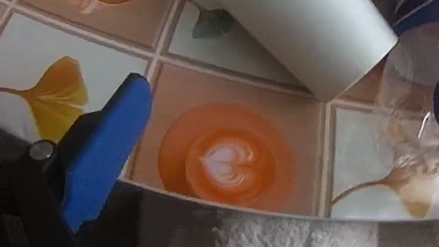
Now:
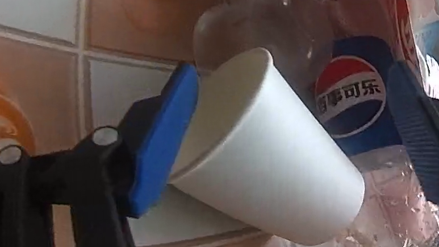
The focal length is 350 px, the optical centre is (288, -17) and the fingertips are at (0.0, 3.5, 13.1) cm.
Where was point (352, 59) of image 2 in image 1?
out of view
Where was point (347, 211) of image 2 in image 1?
[367, 58]
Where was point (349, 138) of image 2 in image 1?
[407, 18]
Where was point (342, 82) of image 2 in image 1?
out of view
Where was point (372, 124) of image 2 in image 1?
[427, 5]
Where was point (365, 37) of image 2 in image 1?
out of view
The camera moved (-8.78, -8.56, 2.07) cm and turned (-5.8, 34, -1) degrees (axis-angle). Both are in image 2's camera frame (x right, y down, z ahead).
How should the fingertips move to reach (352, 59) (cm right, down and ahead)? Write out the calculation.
Match in image 1: out of view, so can't triangulate
Depth ≈ 21.1 cm
Right of the camera ≈ 4.0 cm
Down from the camera ≈ 4.7 cm
From the fingertips = (right, down, depth) - fingertips = (4.0, 4.7, 21.1) - (0.0, 3.5, 13.1) = (4.0, 1.2, 8.0) cm
If I closed now, would that point be between the fingertips? no
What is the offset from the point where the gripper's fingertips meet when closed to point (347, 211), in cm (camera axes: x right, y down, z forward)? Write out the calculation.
Match in image 1: (367, 58)
Lens distortion: large, but it has little effect on this depth
Without the rotation = (367, 58) rotated by (5.8, -34, 1) degrees = (151, 23)
Disparity in x = 151 - 347 = -196 px
Pixels from centre = 151 - 288 = -137 px
Depth = (focal length · move right - pixels from centre · move ahead) / disparity = (350 · (-8.78) - (-137) · 2.07) / (-196) = (-3073 - (-283.59)) / (-196) = -2789.41 / (-196) = 14.2 cm
Right of the camera ≈ 2.8 cm
Down from the camera ≈ 11.0 cm
From the fingertips = (right, down, depth) - fingertips = (2.8, 11.0, 14.2) - (0.0, 3.5, 13.1) = (2.8, 7.5, 1.1) cm
If I closed now, would that point be between the fingertips? no
